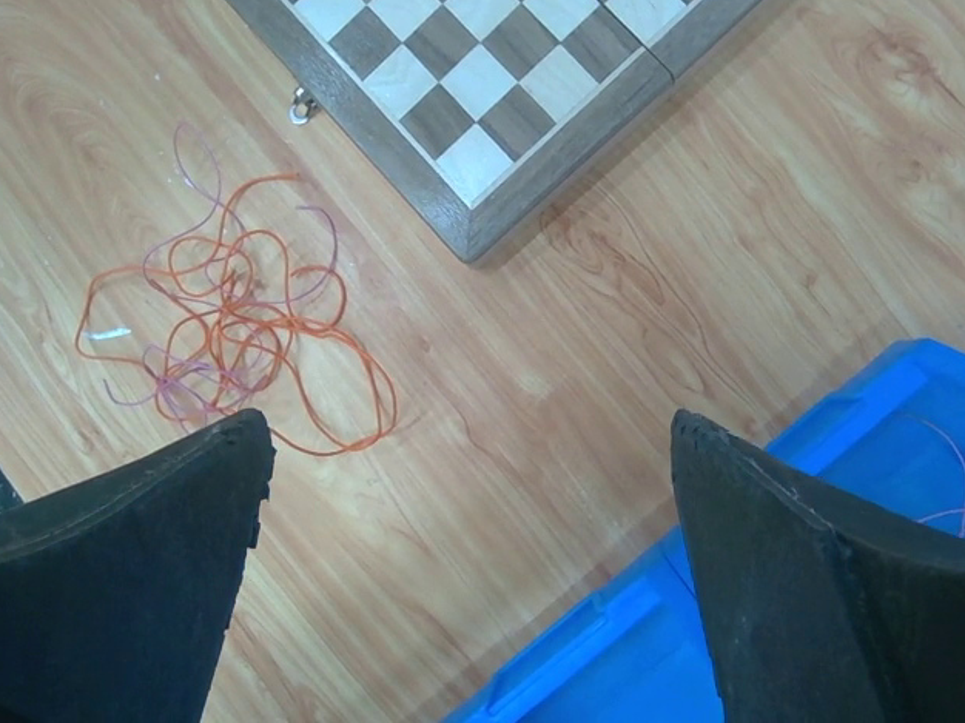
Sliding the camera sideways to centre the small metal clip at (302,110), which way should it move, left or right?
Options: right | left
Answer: left
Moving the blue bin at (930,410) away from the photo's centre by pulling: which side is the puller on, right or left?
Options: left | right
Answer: right
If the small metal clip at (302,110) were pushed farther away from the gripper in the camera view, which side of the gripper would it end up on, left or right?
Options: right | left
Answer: left
